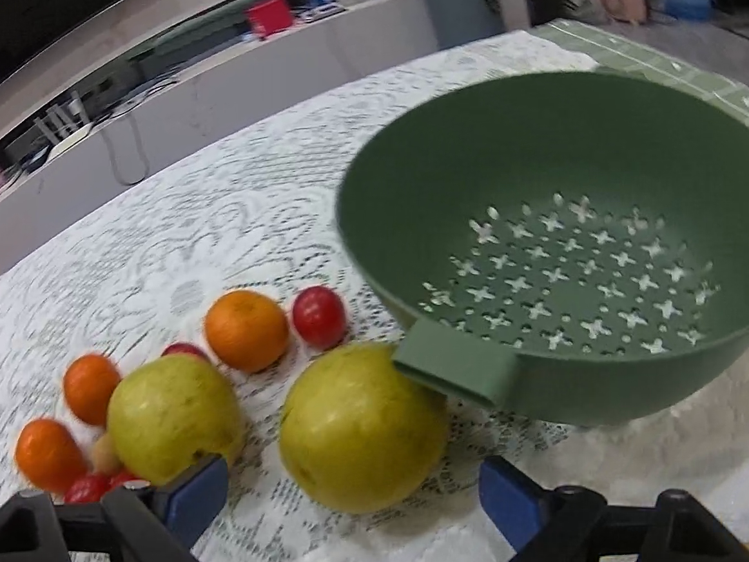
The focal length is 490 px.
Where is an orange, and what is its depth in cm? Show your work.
Position in the image: (245, 324)
Edges: (217, 300), (277, 360)
Apparent span = √((277 - 217)² + (360 - 300)²) = 85 px
True span ≈ 4.5 cm
Distance = focal length × true span / apparent span = 490 × 4.5 / 85 = 25.9 cm
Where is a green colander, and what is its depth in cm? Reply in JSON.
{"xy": [579, 246], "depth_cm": 24.8}
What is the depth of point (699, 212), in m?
0.20
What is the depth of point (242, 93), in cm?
148.6
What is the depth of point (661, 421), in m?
0.17
